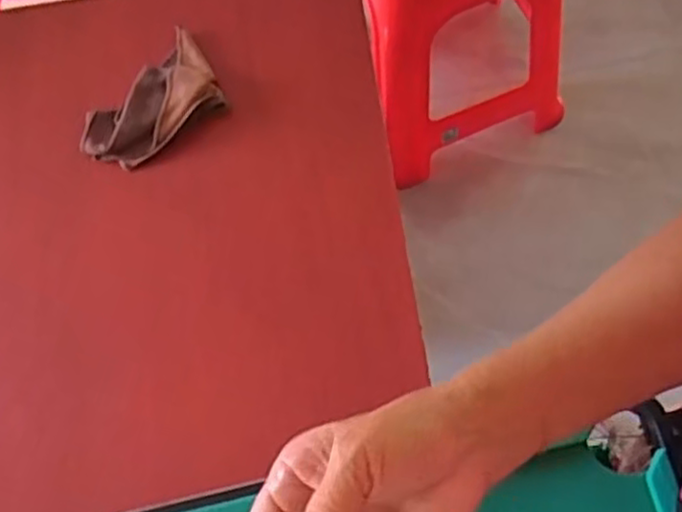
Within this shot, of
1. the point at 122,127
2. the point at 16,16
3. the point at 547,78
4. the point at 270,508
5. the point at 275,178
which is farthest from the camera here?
the point at 547,78

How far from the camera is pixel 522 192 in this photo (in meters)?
1.404

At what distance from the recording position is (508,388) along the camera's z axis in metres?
0.331

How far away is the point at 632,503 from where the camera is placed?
56.7cm

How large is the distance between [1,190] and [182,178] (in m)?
0.208

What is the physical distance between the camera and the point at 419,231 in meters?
1.368

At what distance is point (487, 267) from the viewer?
1.386 m

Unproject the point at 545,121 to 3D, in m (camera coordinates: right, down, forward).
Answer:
(0.406, -0.266, 1.400)

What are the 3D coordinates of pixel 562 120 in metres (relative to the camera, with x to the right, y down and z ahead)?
(0.441, -0.269, 1.400)

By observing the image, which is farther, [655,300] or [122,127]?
[122,127]

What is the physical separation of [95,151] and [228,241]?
0.207 meters

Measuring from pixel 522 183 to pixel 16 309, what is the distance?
3.057ft

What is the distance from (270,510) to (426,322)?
1.009m

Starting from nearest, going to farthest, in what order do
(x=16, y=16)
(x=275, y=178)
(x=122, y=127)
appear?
1. (x=275, y=178)
2. (x=122, y=127)
3. (x=16, y=16)

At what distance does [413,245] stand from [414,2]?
0.483 meters

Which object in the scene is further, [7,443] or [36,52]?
[36,52]

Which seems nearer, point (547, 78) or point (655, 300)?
point (655, 300)

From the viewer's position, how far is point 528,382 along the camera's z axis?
332 millimetres

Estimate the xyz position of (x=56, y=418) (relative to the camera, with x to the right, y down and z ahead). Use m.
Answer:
(-0.296, 0.169, 0.814)

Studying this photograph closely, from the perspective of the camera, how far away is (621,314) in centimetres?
33.3

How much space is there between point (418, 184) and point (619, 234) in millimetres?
422

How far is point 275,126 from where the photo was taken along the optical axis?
0.824 metres

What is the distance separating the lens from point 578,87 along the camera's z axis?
1.392 meters
